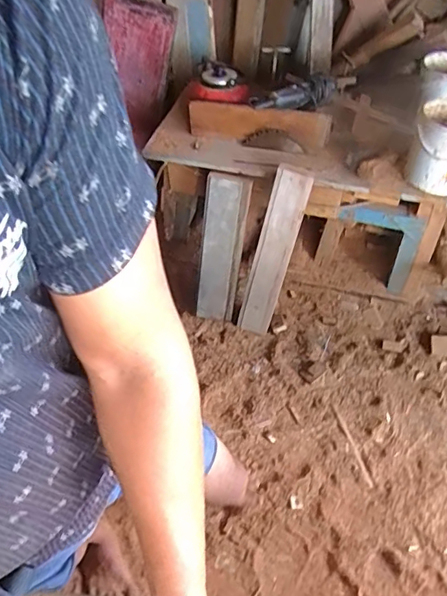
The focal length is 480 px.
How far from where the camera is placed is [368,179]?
4.641 ft

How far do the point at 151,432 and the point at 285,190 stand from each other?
3.715 feet

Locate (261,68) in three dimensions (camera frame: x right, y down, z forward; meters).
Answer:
(0.153, -0.925, 1.925)

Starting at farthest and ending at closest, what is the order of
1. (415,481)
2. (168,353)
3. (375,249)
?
(375,249)
(415,481)
(168,353)

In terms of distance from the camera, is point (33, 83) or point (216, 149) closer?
point (33, 83)

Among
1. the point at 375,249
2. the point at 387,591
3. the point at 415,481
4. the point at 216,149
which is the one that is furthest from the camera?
the point at 375,249

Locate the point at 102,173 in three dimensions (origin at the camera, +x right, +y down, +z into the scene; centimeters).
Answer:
(-6.6, -6.8, 26.3)

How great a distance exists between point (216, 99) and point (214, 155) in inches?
6.77

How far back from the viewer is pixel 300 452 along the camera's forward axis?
57.70 inches

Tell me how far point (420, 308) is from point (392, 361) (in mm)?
233

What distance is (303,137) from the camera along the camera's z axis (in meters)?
1.488

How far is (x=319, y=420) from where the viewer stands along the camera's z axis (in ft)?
4.985

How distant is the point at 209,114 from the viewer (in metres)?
1.528

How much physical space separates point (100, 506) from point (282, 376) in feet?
3.567

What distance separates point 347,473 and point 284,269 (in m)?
0.642

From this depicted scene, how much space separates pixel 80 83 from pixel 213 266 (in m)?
1.387

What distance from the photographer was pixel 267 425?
1507mm

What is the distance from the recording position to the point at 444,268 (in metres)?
1.591

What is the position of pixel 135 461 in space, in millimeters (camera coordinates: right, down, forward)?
(-71, 131, 389)

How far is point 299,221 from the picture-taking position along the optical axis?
1.456 metres

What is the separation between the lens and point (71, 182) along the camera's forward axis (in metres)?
0.248

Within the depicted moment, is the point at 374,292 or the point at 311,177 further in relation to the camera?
the point at 374,292
